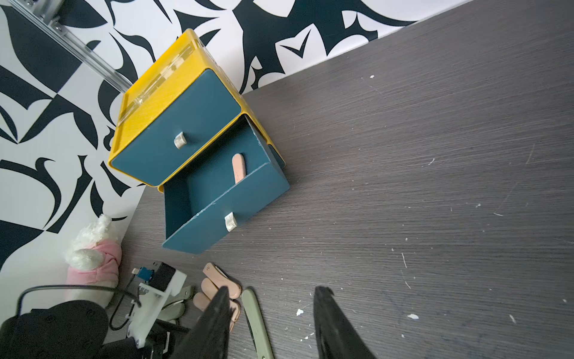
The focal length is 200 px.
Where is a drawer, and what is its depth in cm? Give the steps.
Position in the image: (206, 107)
Opposite edges: (134, 177), (226, 88)
Apparent span = sqrt((226 - 134)^2 + (177 - 88)^2) = 128 px
Physical span: about 17.8 cm
Distance from the camera = focal length * physical span / apparent span = 200 * 17.8 / 128 = 27.8 cm
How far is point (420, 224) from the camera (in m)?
0.26
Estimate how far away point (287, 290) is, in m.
0.30
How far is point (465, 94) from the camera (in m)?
0.30
